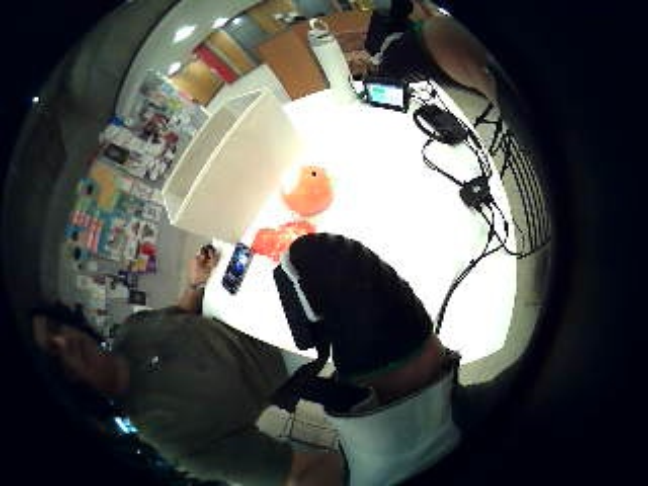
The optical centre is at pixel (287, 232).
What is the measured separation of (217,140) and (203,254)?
409 mm

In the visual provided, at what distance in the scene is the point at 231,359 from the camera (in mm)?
281

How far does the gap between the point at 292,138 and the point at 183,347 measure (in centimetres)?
58.2

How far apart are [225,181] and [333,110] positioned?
44.7 centimetres

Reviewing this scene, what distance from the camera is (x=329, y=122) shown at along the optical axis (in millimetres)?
439

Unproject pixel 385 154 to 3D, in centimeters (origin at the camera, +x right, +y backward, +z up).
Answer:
(23.8, -31.6, 18.8)

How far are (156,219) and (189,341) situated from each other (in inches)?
87.82

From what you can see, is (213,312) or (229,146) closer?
(229,146)

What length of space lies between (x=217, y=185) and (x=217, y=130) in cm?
31.3

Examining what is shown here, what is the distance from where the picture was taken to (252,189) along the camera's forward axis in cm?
40.1

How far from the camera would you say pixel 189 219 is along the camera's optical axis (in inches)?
12.60

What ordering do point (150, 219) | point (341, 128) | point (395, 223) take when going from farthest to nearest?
point (150, 219) > point (341, 128) > point (395, 223)

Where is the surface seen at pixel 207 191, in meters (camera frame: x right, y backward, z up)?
(-0.177, -0.318, 0.091)

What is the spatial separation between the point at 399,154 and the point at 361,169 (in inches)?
4.11

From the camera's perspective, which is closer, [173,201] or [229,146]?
[229,146]

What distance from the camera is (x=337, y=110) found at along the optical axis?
440 mm

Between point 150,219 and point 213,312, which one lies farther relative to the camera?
point 150,219

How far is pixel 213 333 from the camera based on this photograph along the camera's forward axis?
0.33 meters

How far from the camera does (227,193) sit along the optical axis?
0.36 m

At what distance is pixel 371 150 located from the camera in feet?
1.11

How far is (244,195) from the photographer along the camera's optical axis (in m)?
0.39

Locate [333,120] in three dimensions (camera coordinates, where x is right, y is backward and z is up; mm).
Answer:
(149, -434, 368)

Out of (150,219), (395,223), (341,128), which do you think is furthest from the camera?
(150,219)
